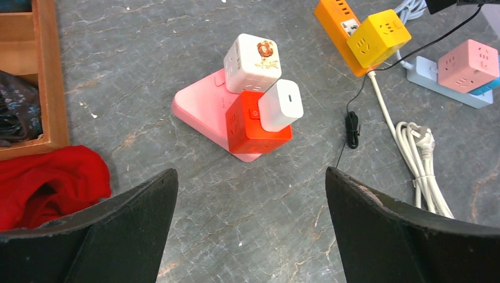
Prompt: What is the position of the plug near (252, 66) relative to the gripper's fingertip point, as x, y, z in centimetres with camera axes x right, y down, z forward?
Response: (0.0, -11.0, 15.7)

